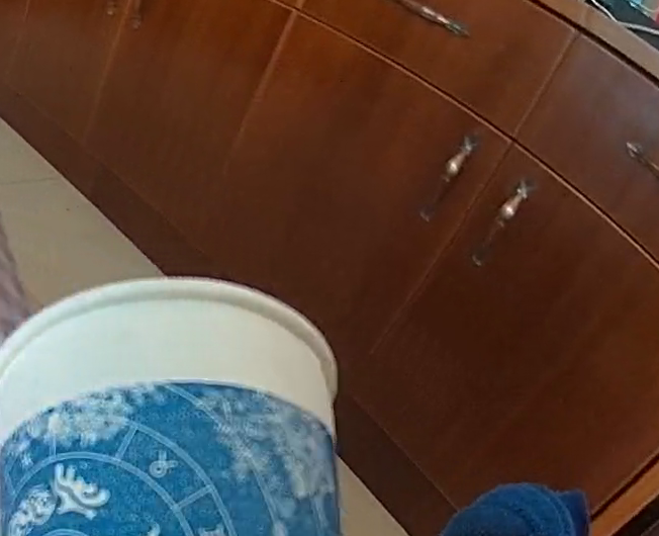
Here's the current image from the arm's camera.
| distance from camera to point (140, 135) | 113.5 cm |
| camera range gap point (169, 173) over point (529, 118) | 36.2 cm |
| point (215, 222) depth | 106.0 cm |
| est. distance point (215, 222) to point (529, 118) | 56.2 cm |
| depth reading for point (25, 357) | 8.6 cm |
| point (433, 65) depth value | 80.4 cm |
| point (140, 152) depth (from camera) | 114.3 cm |
| est. distance point (140, 152) to point (169, 173) | 9.1 cm |
